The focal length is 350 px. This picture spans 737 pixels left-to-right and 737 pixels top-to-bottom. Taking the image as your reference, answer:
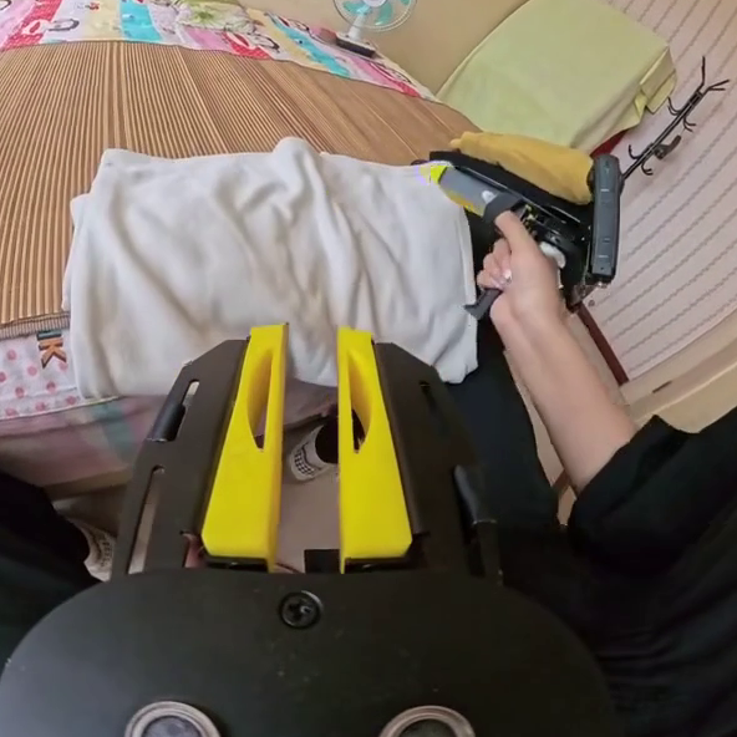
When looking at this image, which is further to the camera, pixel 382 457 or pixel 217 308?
pixel 217 308

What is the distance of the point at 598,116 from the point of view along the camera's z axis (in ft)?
4.550

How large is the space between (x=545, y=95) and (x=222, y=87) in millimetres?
1942

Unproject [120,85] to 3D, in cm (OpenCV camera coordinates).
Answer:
(-41.0, -48.4, 37.4)

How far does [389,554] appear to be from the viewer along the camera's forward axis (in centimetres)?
6.5

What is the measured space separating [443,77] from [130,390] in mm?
2532

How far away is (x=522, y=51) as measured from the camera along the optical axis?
148.5 centimetres

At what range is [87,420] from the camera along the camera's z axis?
26.1 cm

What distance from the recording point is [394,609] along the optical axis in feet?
0.166

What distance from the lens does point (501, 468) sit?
35.2cm

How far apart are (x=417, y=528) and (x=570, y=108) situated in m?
2.307

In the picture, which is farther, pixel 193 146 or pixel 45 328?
pixel 193 146

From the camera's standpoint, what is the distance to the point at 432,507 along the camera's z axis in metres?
0.073

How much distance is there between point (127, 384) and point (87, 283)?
84mm

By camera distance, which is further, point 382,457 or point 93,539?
point 93,539

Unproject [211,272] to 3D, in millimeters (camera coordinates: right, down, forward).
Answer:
(-128, -78, 261)

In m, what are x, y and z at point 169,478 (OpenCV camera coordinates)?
(-0.043, 0.025, 0.068)

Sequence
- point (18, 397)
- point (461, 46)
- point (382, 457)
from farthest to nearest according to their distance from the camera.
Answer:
point (461, 46)
point (18, 397)
point (382, 457)

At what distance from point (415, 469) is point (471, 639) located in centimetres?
3.9

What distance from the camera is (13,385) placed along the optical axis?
0.195m

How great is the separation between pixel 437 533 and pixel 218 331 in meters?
0.239

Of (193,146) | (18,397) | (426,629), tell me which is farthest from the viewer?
(193,146)

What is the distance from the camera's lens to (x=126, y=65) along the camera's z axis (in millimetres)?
408
